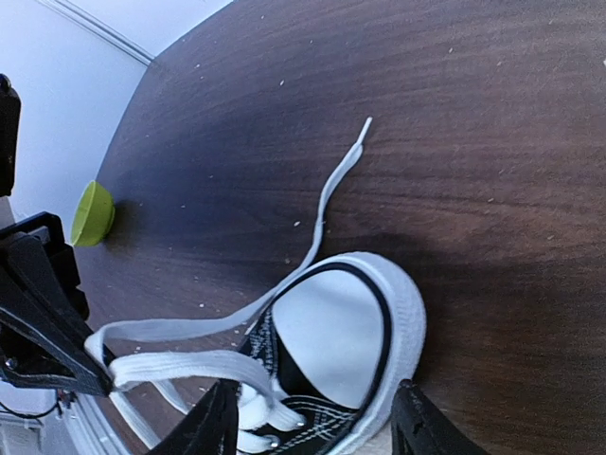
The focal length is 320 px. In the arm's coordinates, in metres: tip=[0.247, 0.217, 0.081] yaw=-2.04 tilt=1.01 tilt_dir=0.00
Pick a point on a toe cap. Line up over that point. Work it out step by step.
Toe cap: at (331, 332)
Where the gripper would land: (359, 390)
Error right in the picture: about -0.010 m
Error up in the picture: about 0.025 m
Picture right, in the arm's axes = (cos(yaw), sin(yaw)) = (cos(-2.04), sin(-2.04)) = (-0.452, -0.892)
Picture up, in the arm's axes = (-sin(yaw), cos(yaw)) = (0.892, -0.452)
Move = error right * picture right + error up * picture up = -0.010 * (-0.452, -0.892) + 0.025 * (0.892, -0.452) = (0.027, -0.002) m
Target = tip + move = (0.247, 0.217) + (0.027, -0.002) = (0.274, 0.215) m
Distance to move = sqrt(0.027^2 + (-0.002)^2) = 0.027 m
Lined up already (within 0.02 m)? 0.027 >= 0.02, so no
